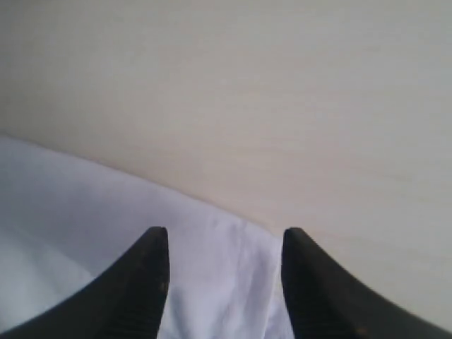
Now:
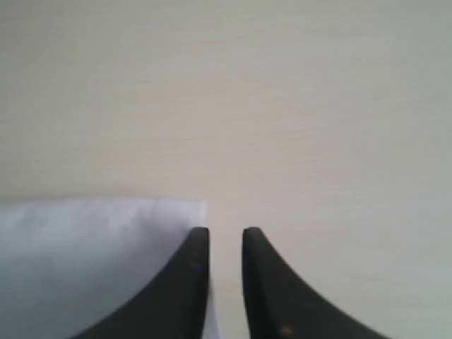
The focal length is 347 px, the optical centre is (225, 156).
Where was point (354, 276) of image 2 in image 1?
out of view
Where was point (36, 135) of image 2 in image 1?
out of view
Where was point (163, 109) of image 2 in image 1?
out of view
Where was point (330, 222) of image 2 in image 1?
out of view
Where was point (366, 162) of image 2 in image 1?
out of view
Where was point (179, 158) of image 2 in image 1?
out of view
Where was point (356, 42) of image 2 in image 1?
out of view
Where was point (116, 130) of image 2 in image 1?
out of view
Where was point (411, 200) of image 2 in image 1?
out of view
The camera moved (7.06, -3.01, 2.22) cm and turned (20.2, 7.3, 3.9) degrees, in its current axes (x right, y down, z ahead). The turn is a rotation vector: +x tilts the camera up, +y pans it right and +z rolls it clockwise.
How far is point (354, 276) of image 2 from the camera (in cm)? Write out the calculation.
In image 1: out of view, so can't triangulate
Depth by eye: about 16.1 cm
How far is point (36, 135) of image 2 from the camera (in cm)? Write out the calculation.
In image 1: out of view, so can't triangulate
Depth by eye: about 21.3 cm
